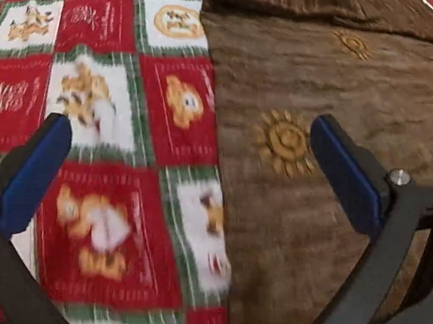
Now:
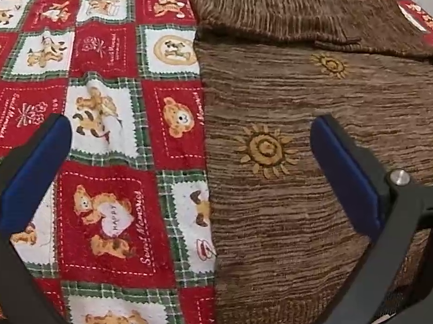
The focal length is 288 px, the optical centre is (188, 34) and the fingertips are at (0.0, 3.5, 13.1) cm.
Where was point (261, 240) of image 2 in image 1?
[284, 252]
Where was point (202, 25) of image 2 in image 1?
out of view
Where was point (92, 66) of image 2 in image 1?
[82, 39]
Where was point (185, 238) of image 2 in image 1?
[194, 252]
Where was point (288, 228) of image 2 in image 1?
[314, 235]
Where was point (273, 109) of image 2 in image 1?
[294, 92]
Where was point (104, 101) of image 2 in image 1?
[94, 81]
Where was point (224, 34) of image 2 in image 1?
[235, 6]
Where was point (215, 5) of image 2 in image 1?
out of view
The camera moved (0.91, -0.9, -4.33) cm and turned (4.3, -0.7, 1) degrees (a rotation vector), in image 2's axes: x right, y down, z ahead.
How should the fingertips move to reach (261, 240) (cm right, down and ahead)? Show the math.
Same point in image 1: (284, 252)
Lens distortion: too large to triangulate
Depth by eye ≈ 15.8 cm
Right of the camera ≈ 5.1 cm
Down from the camera ≈ 14.4 cm
From the fingertips = (right, down, depth) − fingertips = (5.1, 14.4, 15.8) − (0.0, 3.5, 13.1) = (5.1, 10.9, 2.7) cm
Between the fingers? no
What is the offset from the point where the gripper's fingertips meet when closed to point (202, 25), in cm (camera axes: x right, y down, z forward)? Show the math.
Same point in image 1: out of view, so can't triangulate
Depth by eye ≈ 32.9 cm
Right of the camera = (x − centre x) × depth ÷ focal length = (202 − 188) × 32.9 ÷ 288 = 1.6 cm
Down from the camera = (y − centre y) × depth ÷ focal length = (25 − 34) × 32.9 ÷ 288 = -1.0 cm
From the fingertips = (right, down, depth) − fingertips = (1.6, -1.0, 32.9) − (0.0, 3.5, 13.1) = (1.6, -4.5, 19.8) cm
Between the fingers? no
